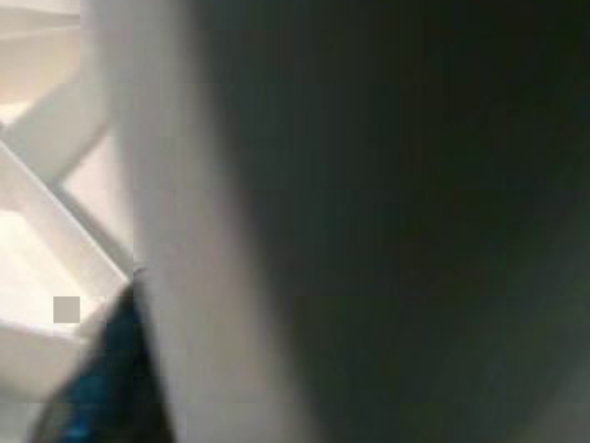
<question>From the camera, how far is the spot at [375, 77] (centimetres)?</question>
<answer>It's about 4.9 cm away.</answer>
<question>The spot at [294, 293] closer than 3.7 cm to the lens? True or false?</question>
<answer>False</answer>
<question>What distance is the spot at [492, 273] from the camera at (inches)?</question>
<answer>2.1 in.</answer>
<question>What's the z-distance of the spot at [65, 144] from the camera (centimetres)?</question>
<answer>26.4 cm, roughly.</answer>
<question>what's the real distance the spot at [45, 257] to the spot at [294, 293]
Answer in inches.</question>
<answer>I'd say 7.3 in.</answer>
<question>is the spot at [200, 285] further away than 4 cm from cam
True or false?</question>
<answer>True</answer>
